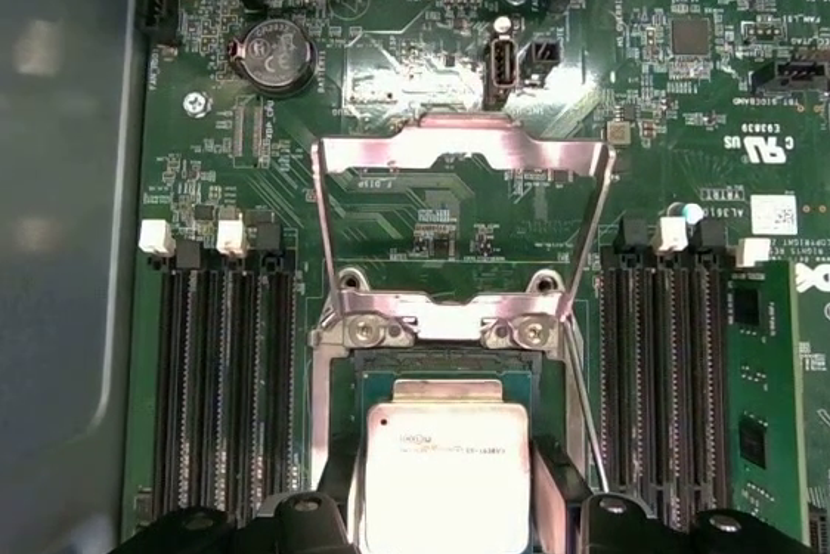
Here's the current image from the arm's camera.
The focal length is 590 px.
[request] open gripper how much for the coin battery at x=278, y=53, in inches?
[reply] Maybe 0.9in.
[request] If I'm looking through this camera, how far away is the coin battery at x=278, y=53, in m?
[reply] 0.168m or so.
